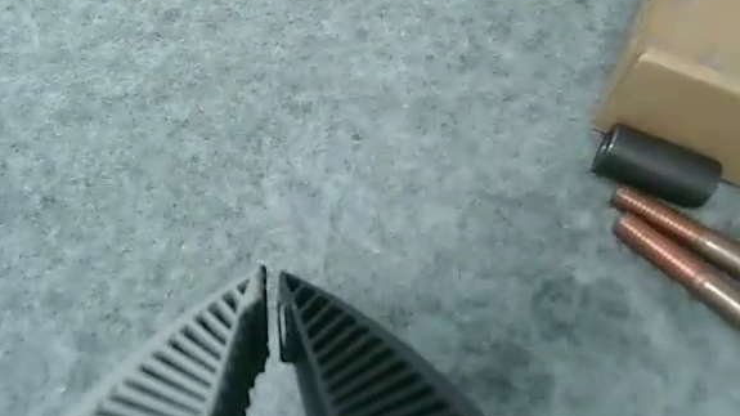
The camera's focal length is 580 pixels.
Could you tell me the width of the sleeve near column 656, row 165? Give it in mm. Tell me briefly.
It's about 17 mm across.
